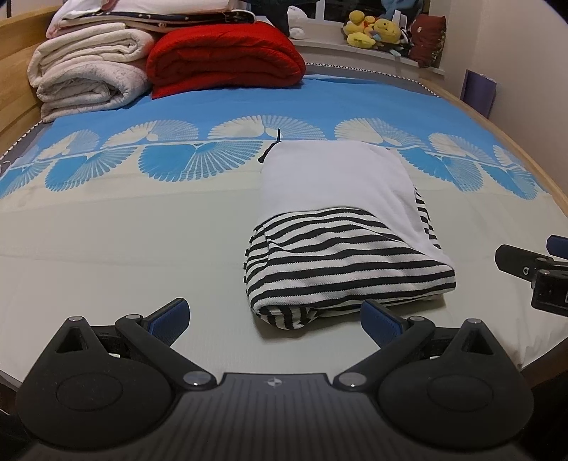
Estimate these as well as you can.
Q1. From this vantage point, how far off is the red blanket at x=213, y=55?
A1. 71.7 cm

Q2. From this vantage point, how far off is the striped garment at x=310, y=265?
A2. 24.6 cm

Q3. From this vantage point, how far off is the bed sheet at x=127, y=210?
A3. 39.0 cm

